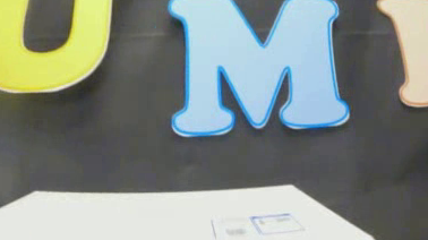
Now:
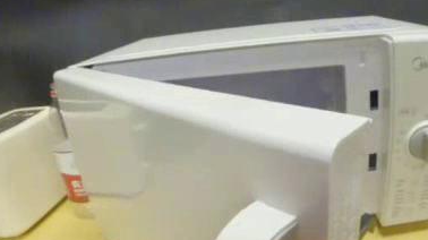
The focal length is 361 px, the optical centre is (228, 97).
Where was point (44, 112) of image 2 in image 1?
out of view
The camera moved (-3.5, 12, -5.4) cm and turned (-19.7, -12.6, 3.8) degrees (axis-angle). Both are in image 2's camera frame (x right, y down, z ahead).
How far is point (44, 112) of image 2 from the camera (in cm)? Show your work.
Same point in image 1: out of view, so can't triangulate
Depth ≈ 59.7 cm
